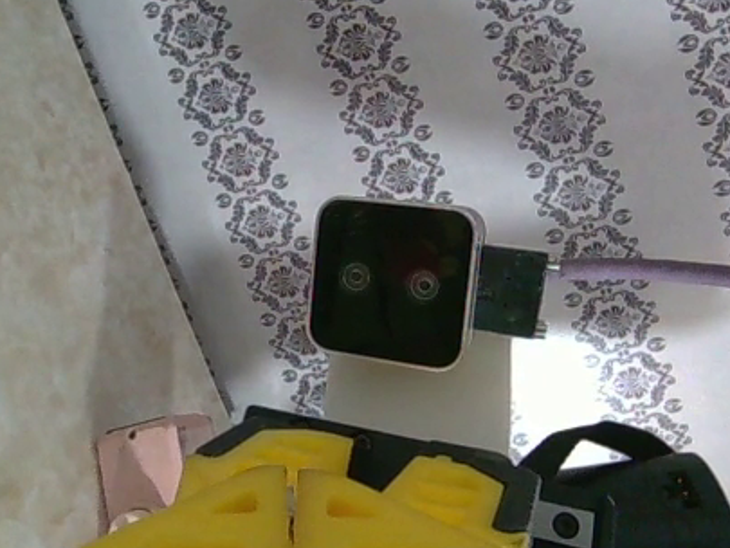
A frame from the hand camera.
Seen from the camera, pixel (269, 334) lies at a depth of 67 cm.
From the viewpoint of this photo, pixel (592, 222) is 62 cm away.
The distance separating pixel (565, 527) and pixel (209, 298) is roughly 52 cm.
